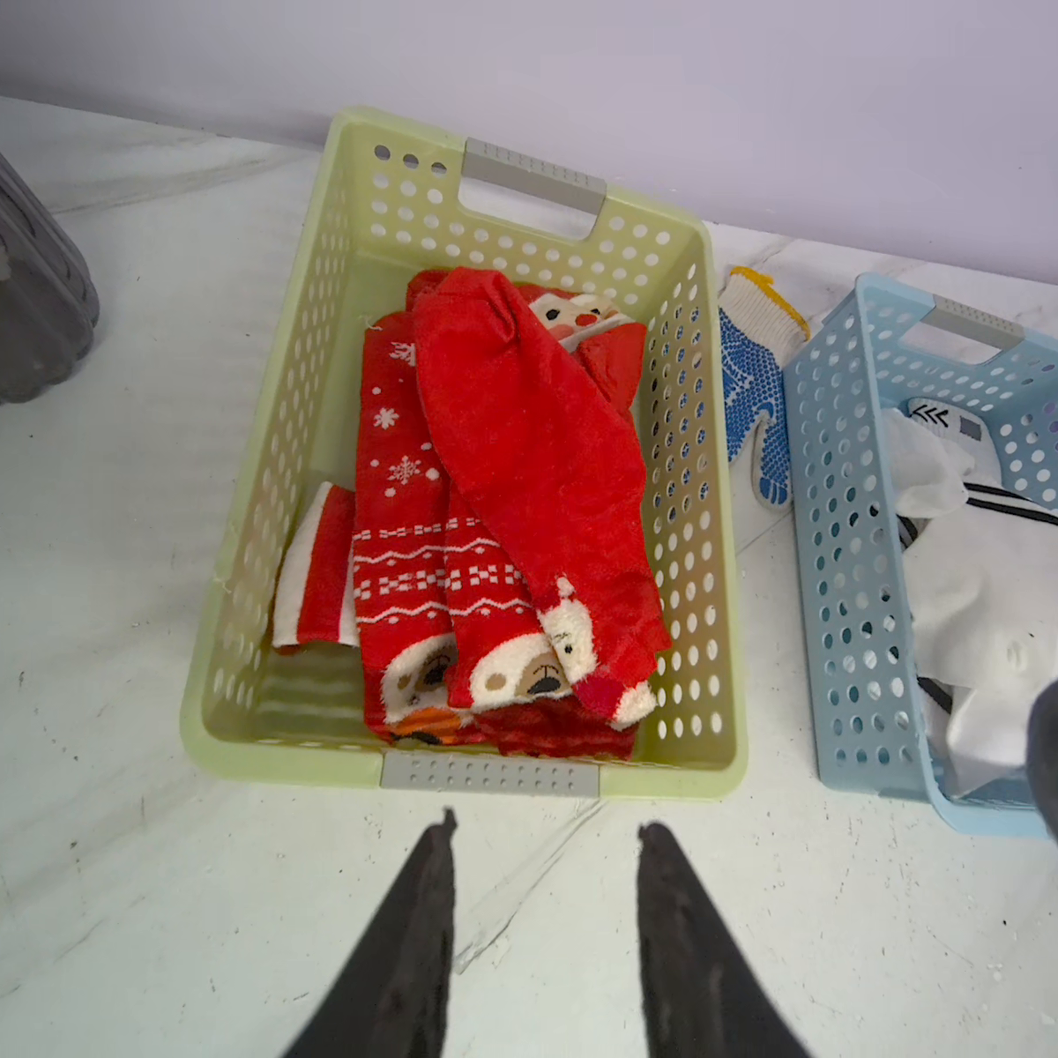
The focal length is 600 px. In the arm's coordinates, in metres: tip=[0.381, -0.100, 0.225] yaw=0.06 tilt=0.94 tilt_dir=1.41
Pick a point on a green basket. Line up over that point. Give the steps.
Green basket: at (490, 773)
Going straight down, the gripper lands at: (425, 833)
Offset right in the image ≈ 0.013 m
Offset up in the image ≈ 0.018 m
Image right, in the arm's axes = (cos(yaw), sin(yaw)) = (cos(0.06), sin(0.06)) = (0.998, 0.060)
Image up, in the arm's axes = (-sin(yaw), cos(yaw)) = (-0.060, 0.998)
Move = offset right × image right + offset up × image up = 0.013 × (0.998, 0.060) + 0.018 × (-0.060, 0.998) = (0.012, 0.019) m
Target = tip + move = (0.381, -0.100) + (0.012, 0.019) = (0.393, -0.081) m
Distance to move = √(0.012² + 0.019²) = 0.022 m
Already lined up (within 0.02 m)? 0.022 ≥ 0.02, so no
